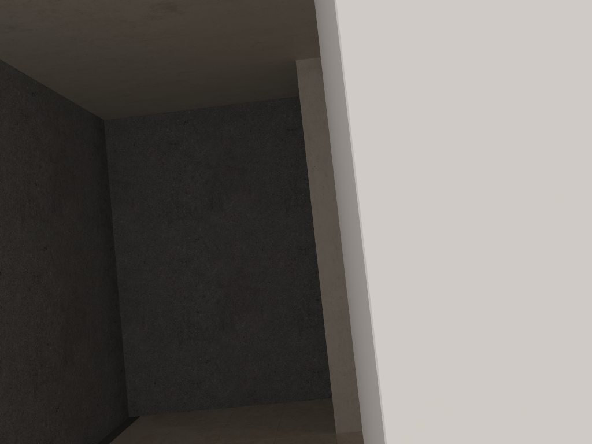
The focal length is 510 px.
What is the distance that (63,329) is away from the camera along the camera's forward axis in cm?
336

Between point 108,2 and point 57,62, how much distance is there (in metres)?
0.83

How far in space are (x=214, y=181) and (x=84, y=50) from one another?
61.8 inches

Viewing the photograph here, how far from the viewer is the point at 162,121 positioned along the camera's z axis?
4.35 metres

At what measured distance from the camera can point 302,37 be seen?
313cm

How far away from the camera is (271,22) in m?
2.89

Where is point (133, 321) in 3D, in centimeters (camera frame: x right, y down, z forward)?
(-135, 83, 427)

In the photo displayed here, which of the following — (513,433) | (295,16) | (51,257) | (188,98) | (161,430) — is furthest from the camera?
(188,98)

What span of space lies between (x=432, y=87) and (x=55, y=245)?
340 centimetres

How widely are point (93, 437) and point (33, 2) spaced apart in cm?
282

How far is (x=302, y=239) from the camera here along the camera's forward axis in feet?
13.9

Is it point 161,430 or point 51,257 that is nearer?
point 51,257

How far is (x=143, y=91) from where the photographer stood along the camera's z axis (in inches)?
149

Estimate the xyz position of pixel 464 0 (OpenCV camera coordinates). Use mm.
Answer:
(145, -191, 442)

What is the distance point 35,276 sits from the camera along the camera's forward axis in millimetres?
3109

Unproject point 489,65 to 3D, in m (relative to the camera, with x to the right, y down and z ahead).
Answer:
(0.17, -0.13, 0.44)

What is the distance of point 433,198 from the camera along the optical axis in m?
0.43

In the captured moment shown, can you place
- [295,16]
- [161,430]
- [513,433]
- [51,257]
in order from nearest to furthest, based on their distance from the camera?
[513,433] < [295,16] < [51,257] < [161,430]

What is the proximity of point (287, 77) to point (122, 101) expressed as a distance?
1.28 meters

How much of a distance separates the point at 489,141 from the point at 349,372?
3112mm

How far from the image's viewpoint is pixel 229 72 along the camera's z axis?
3.59m

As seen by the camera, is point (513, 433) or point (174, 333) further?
point (174, 333)

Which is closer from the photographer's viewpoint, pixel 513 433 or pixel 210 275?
pixel 513 433
